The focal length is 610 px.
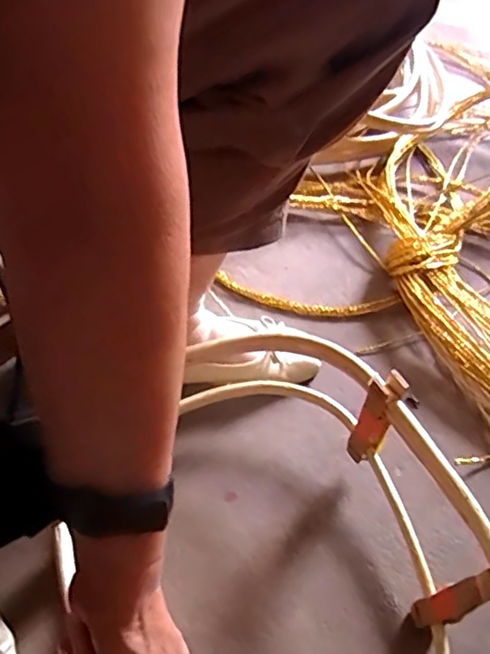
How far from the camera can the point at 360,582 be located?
0.526 meters

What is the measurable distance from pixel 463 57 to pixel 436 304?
0.660 meters

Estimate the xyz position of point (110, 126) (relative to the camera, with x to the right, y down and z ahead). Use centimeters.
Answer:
(-4.7, -7.1, 23.0)

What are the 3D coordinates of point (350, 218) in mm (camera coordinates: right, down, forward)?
(143, -143, 823)

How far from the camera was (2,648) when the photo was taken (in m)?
0.464

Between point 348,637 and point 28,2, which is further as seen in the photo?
point 348,637

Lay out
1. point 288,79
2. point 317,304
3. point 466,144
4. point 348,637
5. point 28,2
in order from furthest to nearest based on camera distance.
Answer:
point 466,144 > point 317,304 > point 348,637 > point 288,79 > point 28,2

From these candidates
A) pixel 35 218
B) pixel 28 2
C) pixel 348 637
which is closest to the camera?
pixel 28 2

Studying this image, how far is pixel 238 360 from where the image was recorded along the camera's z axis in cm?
62.2

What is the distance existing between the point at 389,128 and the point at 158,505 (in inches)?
28.03

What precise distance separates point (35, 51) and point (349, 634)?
1.556 feet

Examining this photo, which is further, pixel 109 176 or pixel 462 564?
pixel 462 564

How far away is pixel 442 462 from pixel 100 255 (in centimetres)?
31.7

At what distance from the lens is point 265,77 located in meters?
0.409

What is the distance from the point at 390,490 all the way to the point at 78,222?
39.6 centimetres

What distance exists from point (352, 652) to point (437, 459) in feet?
0.604

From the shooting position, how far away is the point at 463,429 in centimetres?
62.8

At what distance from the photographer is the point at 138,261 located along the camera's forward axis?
258mm

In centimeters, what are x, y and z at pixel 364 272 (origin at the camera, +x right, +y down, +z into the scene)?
(15.2, -6.8, 77.3)

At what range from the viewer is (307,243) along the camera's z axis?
79.9 cm

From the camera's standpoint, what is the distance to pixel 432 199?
84.8 cm

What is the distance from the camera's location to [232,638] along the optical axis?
496 millimetres

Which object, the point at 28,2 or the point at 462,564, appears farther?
the point at 462,564
